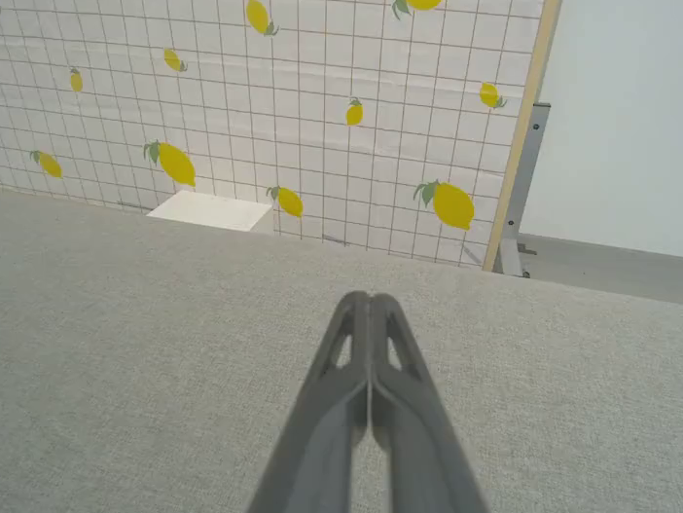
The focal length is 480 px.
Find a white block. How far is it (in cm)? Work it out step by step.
Position in the image: (193, 207)
Opposite edges: (163, 202), (271, 220)
Apparent size = √((271 - 163)² + (220 - 202)²) = 109 px
Physical size ≈ 23.5 cm
Distance from the camera = focal length × physical size / apparent size = 480 × 23.5 / 109 = 103.5 cm
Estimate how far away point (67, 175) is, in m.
1.109
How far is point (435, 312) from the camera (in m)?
0.382
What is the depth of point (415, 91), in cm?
83.3
